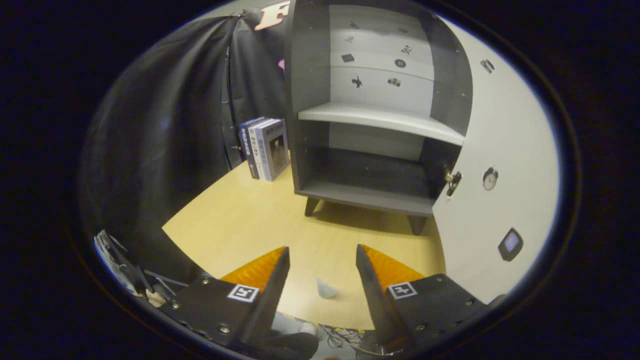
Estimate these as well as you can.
What is the range offset of the cabinet seen at x=370, y=149 behind the desk seen at x=240, y=220?
Options: 72 centimeters | 39 centimeters | 21 centimeters | 12 centimeters
Answer: 12 centimeters
distance from the cabinet seen at x=370, y=149 to the spot at pixel x=398, y=295?
Options: 95 centimeters | 54 centimeters
Answer: 54 centimeters
Check if the spot at pixel x=213, y=269 is closer to camera than the spot at pixel x=450, y=247.
Options: Yes | No
Answer: No
Please report how much more distance separates the camera from the spot at pixel x=264, y=182 than from the spot at pixel x=299, y=128.
Options: 43 centimeters | 27 centimeters
Answer: 27 centimeters
How far is the spot at pixel x=266, y=150 from where the picture was taken?
Options: 80 centimeters | 53 centimeters
Answer: 53 centimeters
Compute the depth of the spot at pixel x=398, y=295 in camera coordinates.
Options: 11 centimeters | 20 centimeters | 37 centimeters | 6 centimeters
Answer: 6 centimeters
Depth reading at the spot at pixel x=322, y=118?
Options: 28 centimeters | 16 centimeters | 87 centimeters | 49 centimeters
Answer: 28 centimeters
